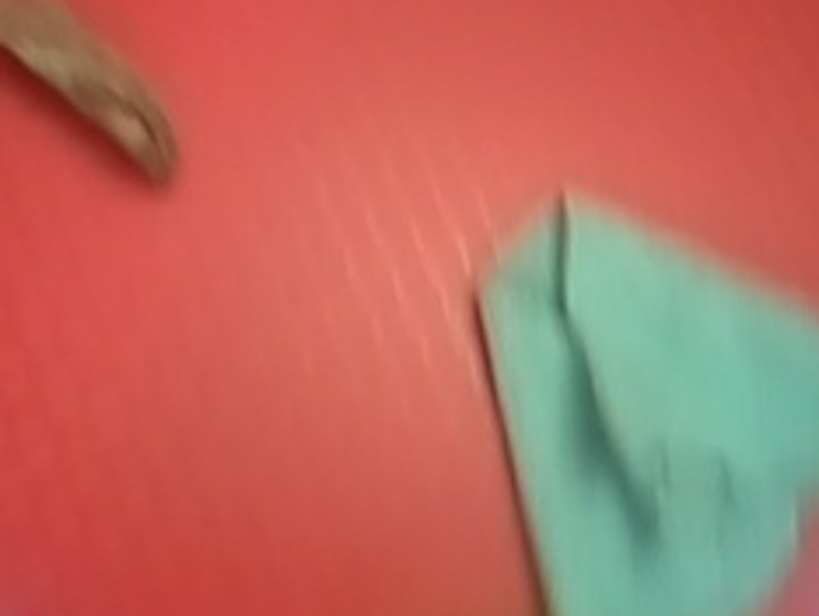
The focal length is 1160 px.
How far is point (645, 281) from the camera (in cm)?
25.3
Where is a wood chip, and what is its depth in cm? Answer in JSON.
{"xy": [29, 22], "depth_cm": 24.5}
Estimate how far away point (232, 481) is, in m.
0.246
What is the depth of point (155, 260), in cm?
25.5
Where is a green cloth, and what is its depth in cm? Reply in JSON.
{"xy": [680, 407], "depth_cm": 24.7}
